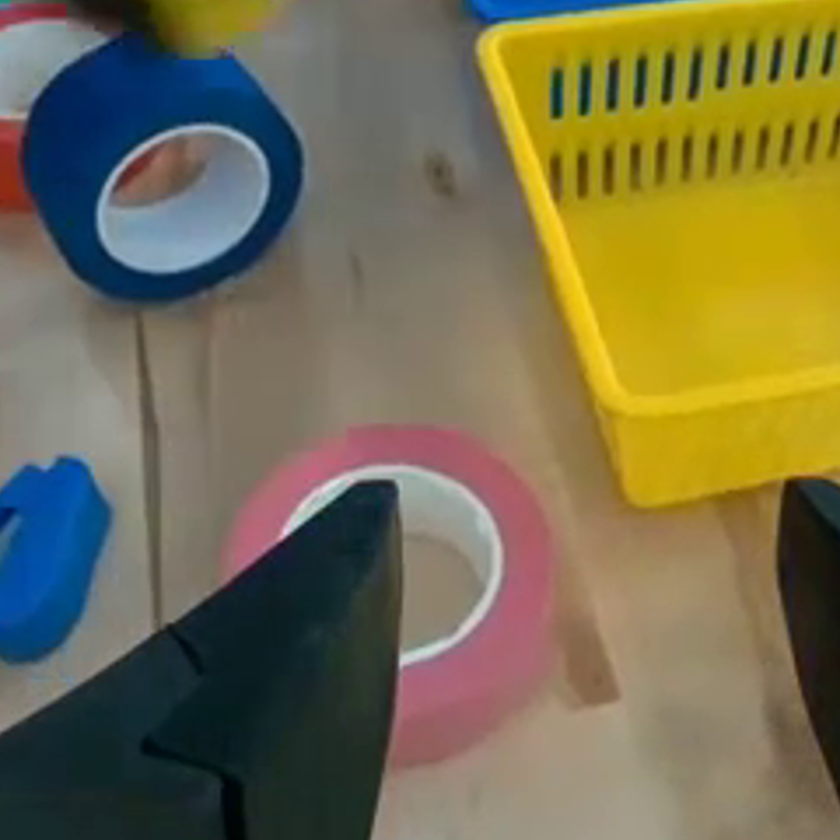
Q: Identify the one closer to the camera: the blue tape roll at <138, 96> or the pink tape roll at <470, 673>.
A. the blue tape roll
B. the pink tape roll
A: B
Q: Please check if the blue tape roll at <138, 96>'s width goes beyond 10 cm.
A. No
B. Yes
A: A
